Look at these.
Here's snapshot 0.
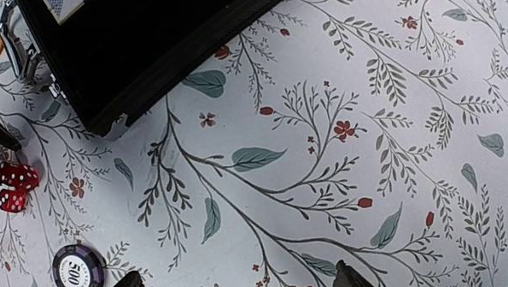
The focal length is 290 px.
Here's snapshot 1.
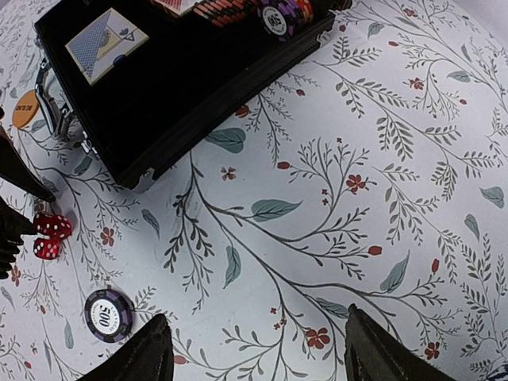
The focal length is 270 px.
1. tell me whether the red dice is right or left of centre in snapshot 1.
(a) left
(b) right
(a)
